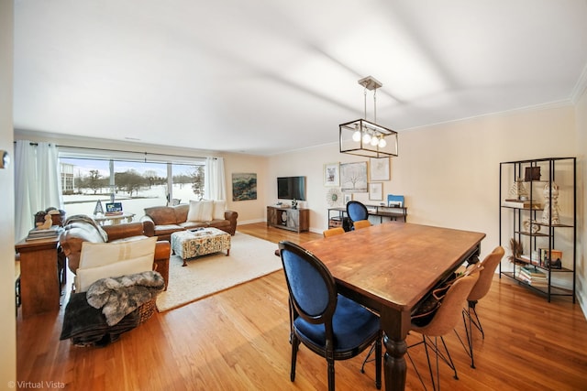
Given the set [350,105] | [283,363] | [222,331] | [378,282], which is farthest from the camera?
[350,105]

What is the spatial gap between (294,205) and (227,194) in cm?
219

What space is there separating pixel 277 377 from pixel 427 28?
255 cm

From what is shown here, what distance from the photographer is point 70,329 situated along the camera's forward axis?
1.62 m

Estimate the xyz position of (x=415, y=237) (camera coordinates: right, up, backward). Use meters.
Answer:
(1.20, -0.41, -2.13)

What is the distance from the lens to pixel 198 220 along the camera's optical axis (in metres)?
5.20

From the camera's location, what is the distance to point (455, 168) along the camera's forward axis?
351cm

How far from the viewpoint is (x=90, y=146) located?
461 centimetres

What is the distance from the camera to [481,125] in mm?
3244

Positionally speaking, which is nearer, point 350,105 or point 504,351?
point 504,351

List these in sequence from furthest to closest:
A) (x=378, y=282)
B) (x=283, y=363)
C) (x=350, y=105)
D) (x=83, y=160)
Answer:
1. (x=83, y=160)
2. (x=350, y=105)
3. (x=283, y=363)
4. (x=378, y=282)

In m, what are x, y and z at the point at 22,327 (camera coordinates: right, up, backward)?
(-2.45, -1.20, -1.97)

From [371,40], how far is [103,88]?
2.63 metres

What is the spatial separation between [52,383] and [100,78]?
2.43 metres

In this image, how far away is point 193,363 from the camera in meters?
1.60

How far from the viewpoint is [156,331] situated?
1.95m

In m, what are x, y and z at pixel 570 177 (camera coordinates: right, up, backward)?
(3.35, 0.22, -2.62)

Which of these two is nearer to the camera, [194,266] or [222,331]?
[222,331]

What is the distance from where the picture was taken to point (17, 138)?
12.9 feet

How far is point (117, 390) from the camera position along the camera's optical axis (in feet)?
4.52

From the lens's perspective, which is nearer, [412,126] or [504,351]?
[504,351]

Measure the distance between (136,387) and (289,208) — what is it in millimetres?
4954

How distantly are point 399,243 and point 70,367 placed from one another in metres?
2.69
